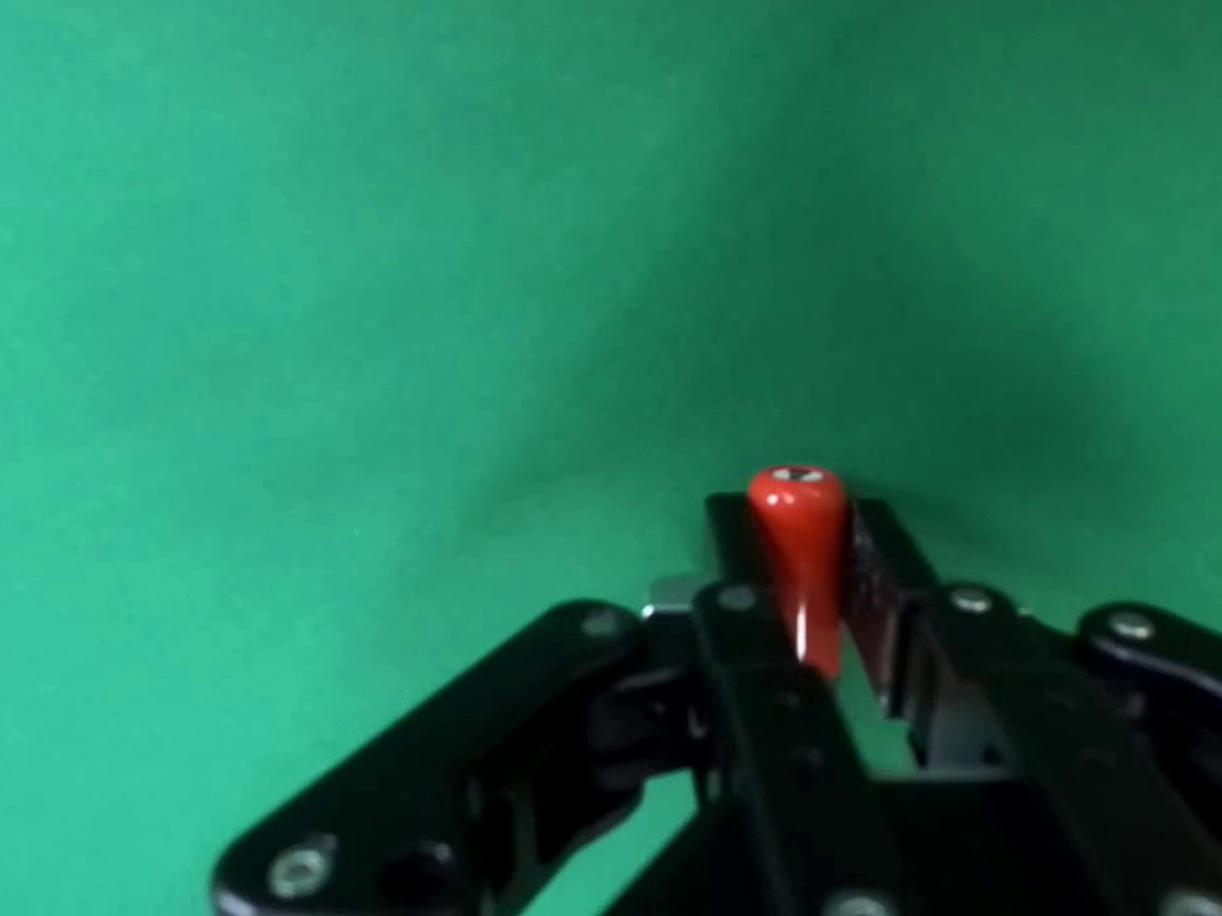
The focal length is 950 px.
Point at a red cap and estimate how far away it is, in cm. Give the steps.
Location: (798, 495)
Endpoints: (788, 465), (840, 647)
Size in the image = sqrt((840 - 788)**2 + (647 - 465)**2) = 189 px
Real size ~ 3.4 cm
Distance = focal length * real size / size in the image = 950 * 3.4 / 189 = 17.1 cm
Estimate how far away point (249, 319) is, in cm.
17.7
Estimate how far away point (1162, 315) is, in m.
0.164
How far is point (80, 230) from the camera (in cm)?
17.5
